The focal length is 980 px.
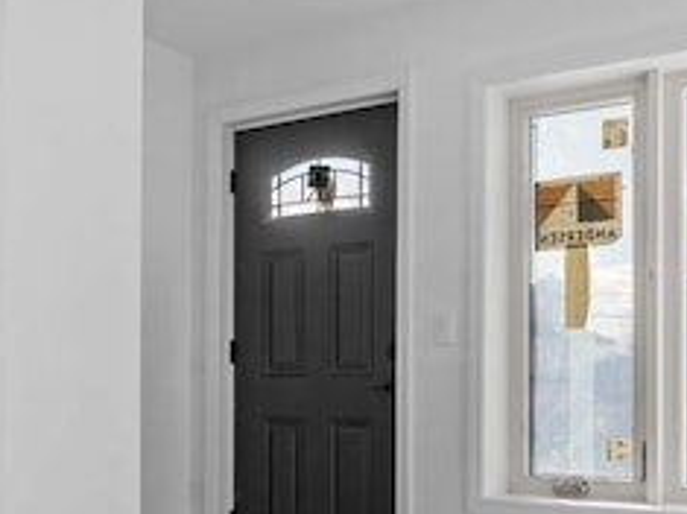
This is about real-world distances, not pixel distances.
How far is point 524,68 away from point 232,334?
5.85ft

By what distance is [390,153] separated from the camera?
4042mm

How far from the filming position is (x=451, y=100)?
378 centimetres

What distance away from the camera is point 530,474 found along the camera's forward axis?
3.57m

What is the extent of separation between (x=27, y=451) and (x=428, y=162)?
5.82ft

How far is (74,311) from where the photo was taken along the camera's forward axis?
3142 mm

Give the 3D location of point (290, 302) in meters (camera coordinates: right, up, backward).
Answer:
(-0.21, -0.21, -4.31)

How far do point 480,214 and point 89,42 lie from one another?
141 centimetres

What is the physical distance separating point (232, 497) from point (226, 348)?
2.19 feet

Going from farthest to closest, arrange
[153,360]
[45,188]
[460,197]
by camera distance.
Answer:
[153,360] → [460,197] → [45,188]

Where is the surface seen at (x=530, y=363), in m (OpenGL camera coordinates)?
(0.71, -0.40, -3.63)

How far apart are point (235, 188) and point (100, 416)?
1.63 metres

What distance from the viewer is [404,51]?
3.95 meters

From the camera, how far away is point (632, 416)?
10.9 feet

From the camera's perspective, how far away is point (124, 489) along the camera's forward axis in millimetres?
3233

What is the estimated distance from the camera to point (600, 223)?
350cm

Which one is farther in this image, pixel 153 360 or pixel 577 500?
pixel 153 360

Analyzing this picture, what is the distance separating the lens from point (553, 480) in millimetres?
3483

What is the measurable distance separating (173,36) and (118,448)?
1942 mm

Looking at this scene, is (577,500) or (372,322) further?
(372,322)

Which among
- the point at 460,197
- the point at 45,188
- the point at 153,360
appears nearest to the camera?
the point at 45,188

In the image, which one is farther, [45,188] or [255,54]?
[255,54]

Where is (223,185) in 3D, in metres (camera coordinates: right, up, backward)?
(-0.51, 0.30, -4.58)
